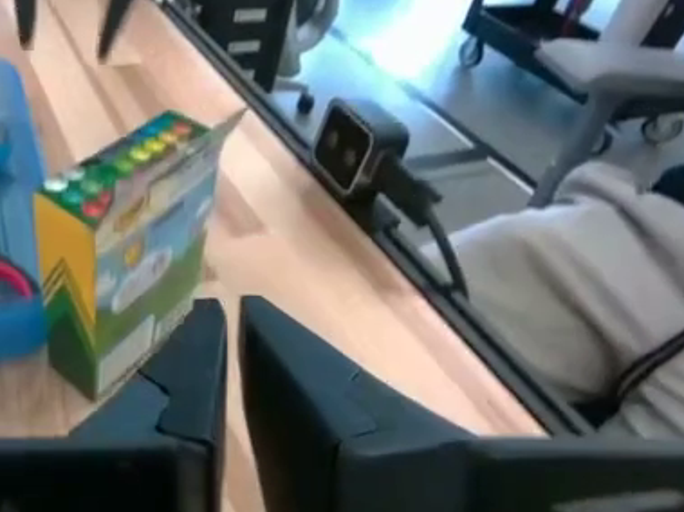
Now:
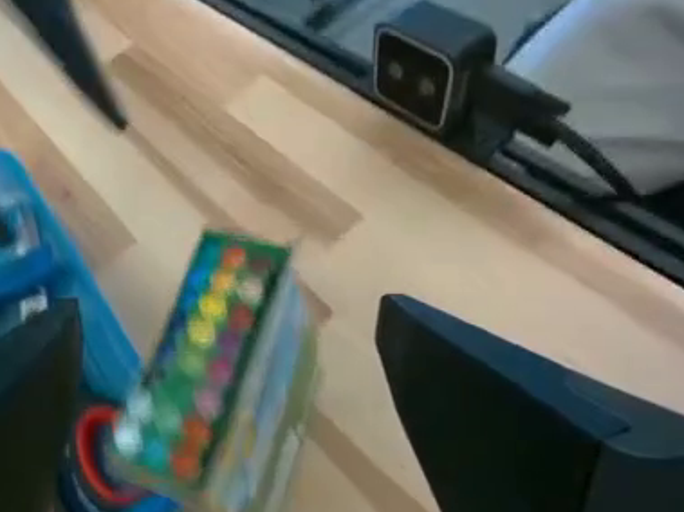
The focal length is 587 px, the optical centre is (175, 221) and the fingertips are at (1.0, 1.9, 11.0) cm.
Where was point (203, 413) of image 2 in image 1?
[117, 191]
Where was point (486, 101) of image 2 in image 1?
[388, 184]
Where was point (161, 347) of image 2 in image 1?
[105, 150]
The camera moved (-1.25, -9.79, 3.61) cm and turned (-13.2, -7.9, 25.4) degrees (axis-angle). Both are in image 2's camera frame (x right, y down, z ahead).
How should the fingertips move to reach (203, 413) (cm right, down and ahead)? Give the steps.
Match in image 1: (117, 191)
Lens distortion: small
With the camera's turn undone = (117, 191) rotated by (13.2, 7.9, -25.4) degrees = (158, 67)
Disparity in y = 67 - 413 = -346 px
Pixels from centre = 67 - 221 = -154 px
Depth = (focal length * move down - pixels from centre * move ahead) / disparity = (587 * (-9.79) - (-154) * 3.61) / (-346) = (-5746.73 - (-555.94)) / (-346) = -5190.79 / (-346) = 15.0 cm
Right of the camera = (x - centre x) * depth / focal length = (203 - 175) * 15.0 / 587 = 0.7 cm
Down from the camera = (y - centre y) * depth / focal length = (413 - 221) * 15.0 / 587 = 4.9 cm
Offset = (right, down, depth) - fingertips = (0.7, 4.9, 15.0) - (1.0, 1.9, 11.0) = (-0.3, 3.0, 4.0) cm
Between the fingers? no
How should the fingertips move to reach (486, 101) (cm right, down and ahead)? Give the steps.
Match in image 1: (388, 184)
Lens distortion: small
With the camera's turn undone = (388, 184) rotated by (13.2, 7.9, -25.4) degrees = (426, -79)
Disparity in y = -79 - 101 = -180 px
Pixels from centre = -79 - 221 = -300 px
Depth = (focal length * move down - pixels from centre * move ahead) / disparity = (587 * (-9.79) - (-300) * 3.61) / (-180) = (-5746.73 - (-1083)) / (-180) = -4663.73 / (-180) = 25.9 cm
Right of the camera ~ 13.9 cm
Down from the camera ~ -5.4 cm
Offset = (right, down, depth) - fingertips = (13.9, -5.4, 25.9) - (1.0, 1.9, 11.0) = (12.9, -7.3, 14.9) cm
Between the fingers? no
